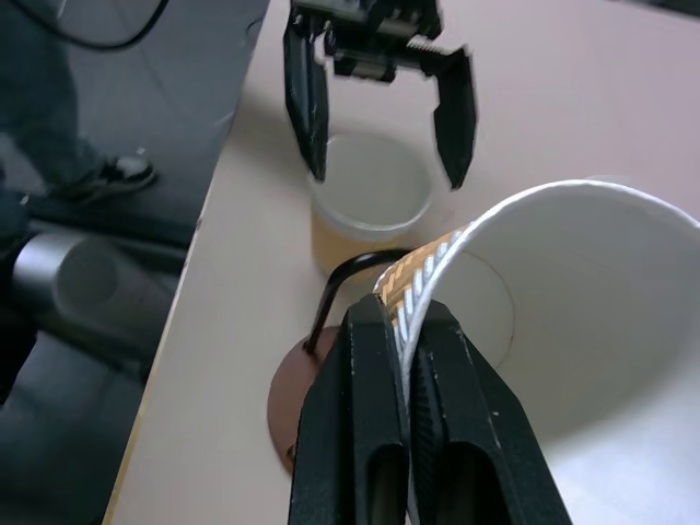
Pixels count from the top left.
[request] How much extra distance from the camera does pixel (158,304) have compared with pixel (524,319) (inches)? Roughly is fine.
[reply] Pixel (158,304) sits 12 in further back.
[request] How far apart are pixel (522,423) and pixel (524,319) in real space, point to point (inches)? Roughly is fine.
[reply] 3 in or so.
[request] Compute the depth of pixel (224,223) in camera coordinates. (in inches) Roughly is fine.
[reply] It's about 12 in away.
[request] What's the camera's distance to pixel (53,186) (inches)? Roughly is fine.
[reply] Maybe 38 in.
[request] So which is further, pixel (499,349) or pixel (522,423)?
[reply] I'd go with pixel (499,349).
